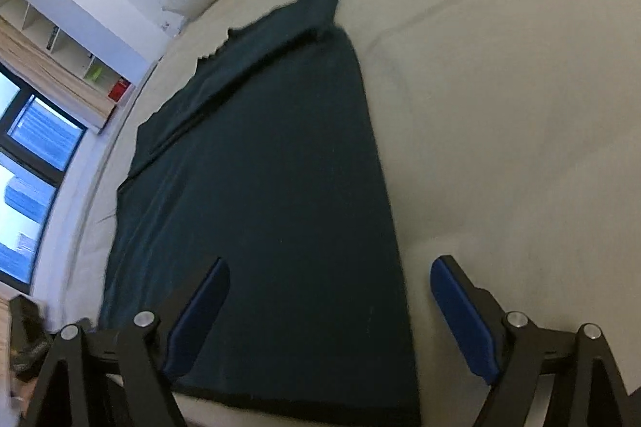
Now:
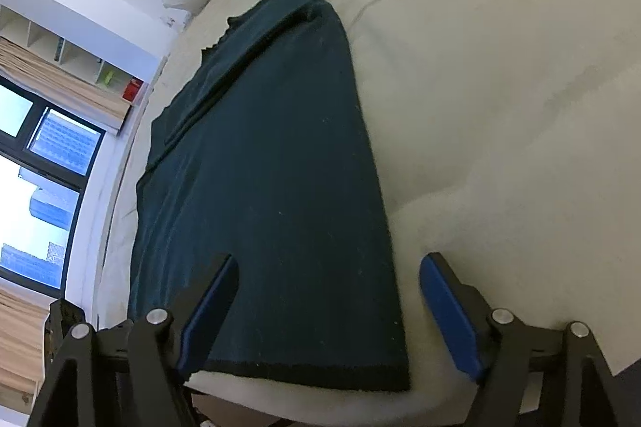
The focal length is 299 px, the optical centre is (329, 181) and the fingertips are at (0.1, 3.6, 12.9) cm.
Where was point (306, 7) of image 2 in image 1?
[315, 28]
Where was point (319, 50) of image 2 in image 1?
[328, 75]
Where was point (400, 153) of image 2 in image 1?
[412, 189]
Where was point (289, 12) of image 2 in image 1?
[297, 31]
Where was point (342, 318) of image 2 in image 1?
[347, 356]
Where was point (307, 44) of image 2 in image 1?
[315, 66]
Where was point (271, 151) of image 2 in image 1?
[271, 177]
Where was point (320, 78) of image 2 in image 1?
[328, 104]
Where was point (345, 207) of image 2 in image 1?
[352, 241]
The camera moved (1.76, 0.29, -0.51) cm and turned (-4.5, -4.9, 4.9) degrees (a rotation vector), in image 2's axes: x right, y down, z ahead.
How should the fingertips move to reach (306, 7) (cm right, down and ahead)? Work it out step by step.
In image 1: (315, 28)
Lens distortion: noticeable, but triangulation still works here
Without the rotation = (315, 28) rotated by (4.5, 4.9, -4.9) degrees = (326, -2)
Disparity in x = 326 - 306 = 20 px
Pixels from centre = 326 - 329 = -3 px
Depth = (focal length · move right - pixels from centre · move ahead) / disparity = (299 · 1.76 - (-3) · (-0.51)) / 20 = (526.24 - 1.53) / 20 = 524.71 / 20 = 26.2 cm
Right of the camera ≈ -2.4 cm
Down from the camera ≈ -17.4 cm
From the fingertips = (right, down, depth) - fingertips = (-2.4, -17.4, 26.2) - (0.1, 3.6, 12.9) = (-2.5, -21.0, 13.3) cm
If I closed now, would that point be between the fingertips? no
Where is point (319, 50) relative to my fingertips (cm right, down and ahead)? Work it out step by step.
In image 1: (328, 75)
Lens distortion: small
Without the rotation = (328, 75) rotated by (4.5, 4.9, -4.9) degrees = (344, 47)
Disparity in x = 344 - 319 = 25 px
Pixels from centre = 344 - 329 = 15 px
Depth = (focal length · move right - pixels from centre · move ahead) / disparity = (299 · 1.76 - 15 · (-0.51)) / 25 = (526.24 - (-7.65)) / 25 = 533.89 / 25 = 21.4 cm
Right of the camera ≈ -0.8 cm
Down from the camera ≈ -10.0 cm
From the fingertips = (right, down, depth) - fingertips = (-0.8, -10.0, 21.4) - (0.1, 3.6, 12.9) = (-0.9, -13.6, 8.5) cm
If I closed now, would that point be between the fingertips? no
